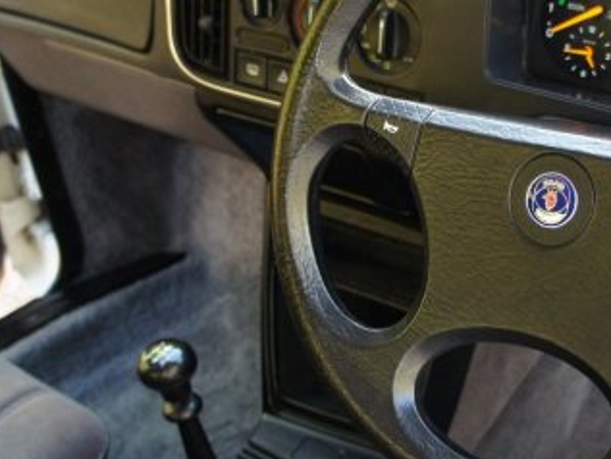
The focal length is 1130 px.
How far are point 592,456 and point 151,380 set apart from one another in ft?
2.61

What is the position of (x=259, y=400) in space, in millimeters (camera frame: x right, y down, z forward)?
(-78, 295, 1976)

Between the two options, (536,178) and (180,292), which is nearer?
(536,178)

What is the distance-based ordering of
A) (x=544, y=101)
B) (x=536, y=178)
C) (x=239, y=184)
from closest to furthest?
(x=536, y=178) → (x=544, y=101) → (x=239, y=184)

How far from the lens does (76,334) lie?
6.77 feet

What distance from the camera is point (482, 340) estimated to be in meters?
0.93

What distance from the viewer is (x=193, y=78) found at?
159 cm

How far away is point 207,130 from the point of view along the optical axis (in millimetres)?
1704

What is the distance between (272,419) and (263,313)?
6.0 inches

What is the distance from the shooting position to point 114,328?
212 centimetres

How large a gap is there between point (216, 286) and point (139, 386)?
28 centimetres

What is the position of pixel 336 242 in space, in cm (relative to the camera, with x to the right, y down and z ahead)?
(4, 2, 155)

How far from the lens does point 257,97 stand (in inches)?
59.1

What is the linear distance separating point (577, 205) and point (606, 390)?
146mm

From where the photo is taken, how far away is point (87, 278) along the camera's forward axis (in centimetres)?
223

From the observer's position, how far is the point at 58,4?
5.86 feet

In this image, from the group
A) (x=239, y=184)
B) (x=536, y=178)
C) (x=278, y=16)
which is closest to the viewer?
(x=536, y=178)

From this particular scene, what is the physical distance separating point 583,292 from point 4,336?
53.1 inches

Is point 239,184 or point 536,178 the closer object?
point 536,178

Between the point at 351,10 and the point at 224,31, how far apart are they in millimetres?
561

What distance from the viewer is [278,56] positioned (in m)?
1.45

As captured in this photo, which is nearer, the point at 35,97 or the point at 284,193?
the point at 284,193

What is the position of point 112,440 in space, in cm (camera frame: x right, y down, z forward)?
(-32, 35, 193)
